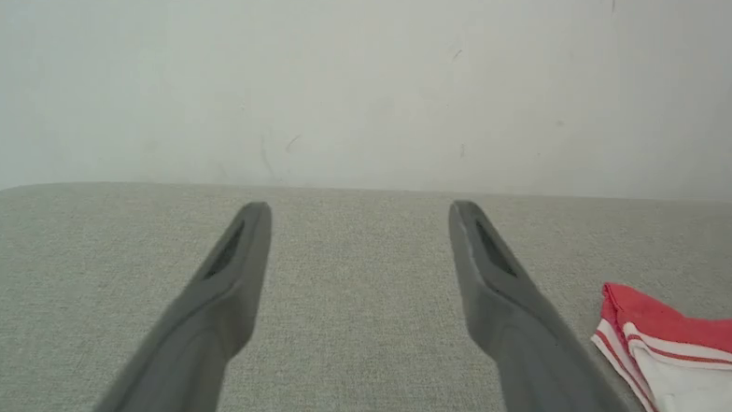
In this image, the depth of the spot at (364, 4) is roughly 50 cm.
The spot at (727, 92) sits 57 cm from the camera.
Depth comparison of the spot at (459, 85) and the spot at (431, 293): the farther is the spot at (459, 85).
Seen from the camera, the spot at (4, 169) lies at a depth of 60 cm.
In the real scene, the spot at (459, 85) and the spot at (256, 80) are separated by 25 cm, point to point.
